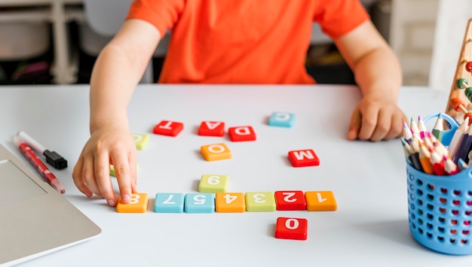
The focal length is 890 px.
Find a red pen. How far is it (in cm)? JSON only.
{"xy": [38, 165], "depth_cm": 123.3}
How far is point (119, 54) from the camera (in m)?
1.457
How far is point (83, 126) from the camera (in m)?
1.386
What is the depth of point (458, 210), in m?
1.013
